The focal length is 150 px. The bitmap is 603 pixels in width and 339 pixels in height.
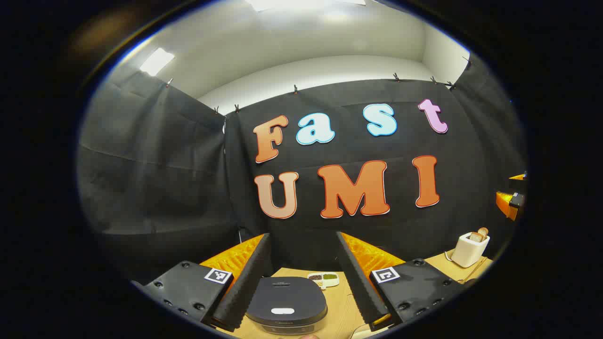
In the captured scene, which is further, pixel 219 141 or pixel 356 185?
pixel 219 141

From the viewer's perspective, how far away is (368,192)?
0.711 meters

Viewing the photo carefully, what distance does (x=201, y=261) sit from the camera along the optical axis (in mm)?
586

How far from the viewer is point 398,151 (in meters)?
0.699

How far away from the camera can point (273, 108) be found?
1087 millimetres

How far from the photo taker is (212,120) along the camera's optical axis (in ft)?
3.542

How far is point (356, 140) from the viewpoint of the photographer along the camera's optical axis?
2.601ft

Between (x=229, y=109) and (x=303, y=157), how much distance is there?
4.203ft

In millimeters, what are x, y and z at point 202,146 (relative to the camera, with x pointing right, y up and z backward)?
(-738, 199, -931)

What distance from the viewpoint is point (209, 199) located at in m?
0.874

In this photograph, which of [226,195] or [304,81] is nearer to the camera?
[226,195]

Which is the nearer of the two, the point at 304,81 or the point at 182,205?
the point at 182,205

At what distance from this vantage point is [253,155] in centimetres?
106.0

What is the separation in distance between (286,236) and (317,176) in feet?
1.481

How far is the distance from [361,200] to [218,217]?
93.4 cm

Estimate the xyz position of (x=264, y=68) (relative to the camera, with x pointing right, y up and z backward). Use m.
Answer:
(-0.542, 1.696, -1.666)

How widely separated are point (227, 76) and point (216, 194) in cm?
199.1

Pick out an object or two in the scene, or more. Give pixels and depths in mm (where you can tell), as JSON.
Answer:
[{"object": "white toaster", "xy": [470, 248]}, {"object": "white divided dish", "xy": [327, 280], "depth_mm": 556}, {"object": "black rice cooker", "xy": [286, 305]}]
